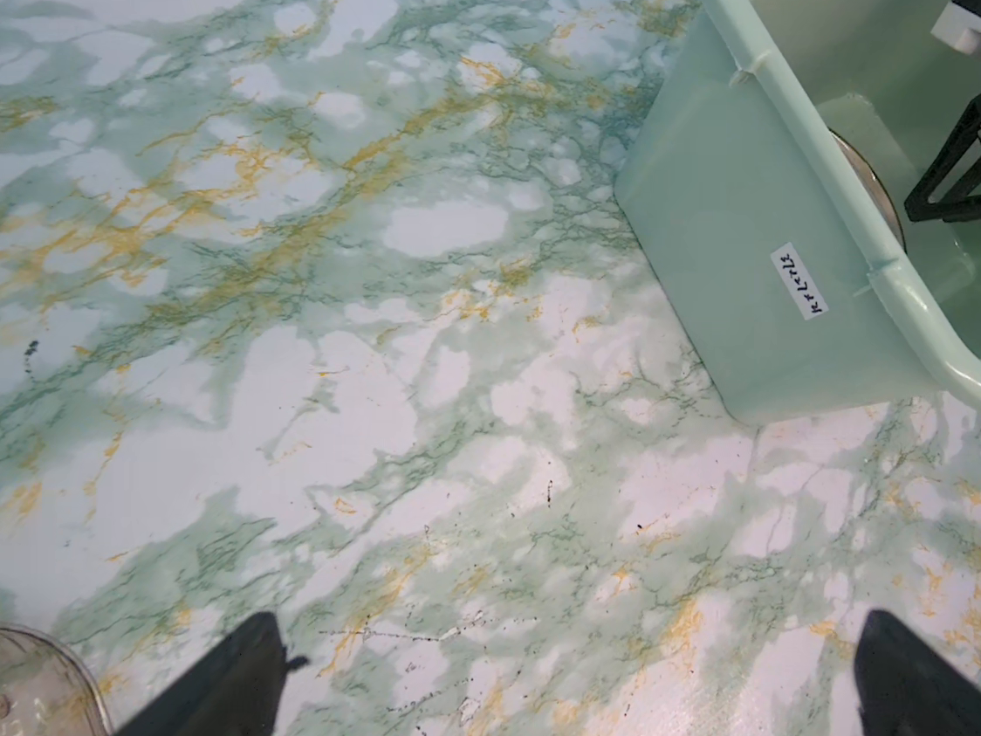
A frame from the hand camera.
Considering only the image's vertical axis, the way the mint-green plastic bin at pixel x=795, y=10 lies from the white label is up.
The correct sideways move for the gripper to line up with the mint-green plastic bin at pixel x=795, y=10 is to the right.
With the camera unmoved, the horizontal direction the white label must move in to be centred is left.
